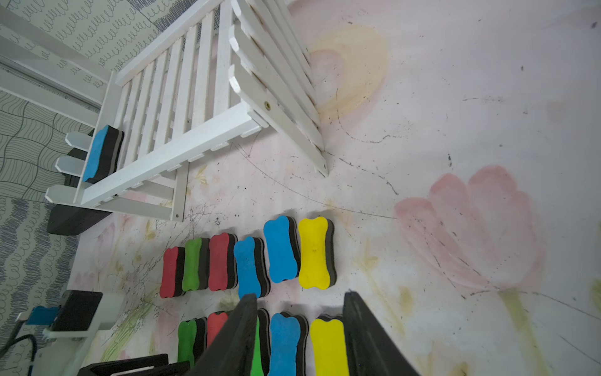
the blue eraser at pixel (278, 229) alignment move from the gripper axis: 2.5 cm left and 7.7 cm down
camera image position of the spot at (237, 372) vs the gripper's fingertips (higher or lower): lower
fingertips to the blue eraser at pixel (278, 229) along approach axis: 15.0 cm
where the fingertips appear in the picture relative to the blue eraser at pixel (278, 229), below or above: below
